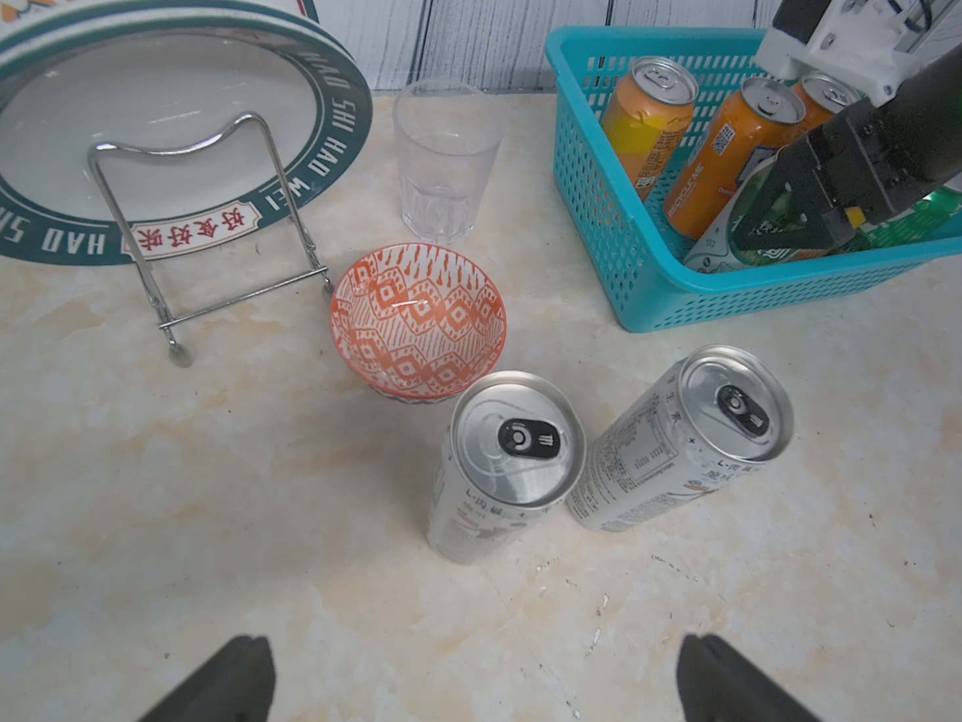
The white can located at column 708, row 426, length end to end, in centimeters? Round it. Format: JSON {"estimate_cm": 14}
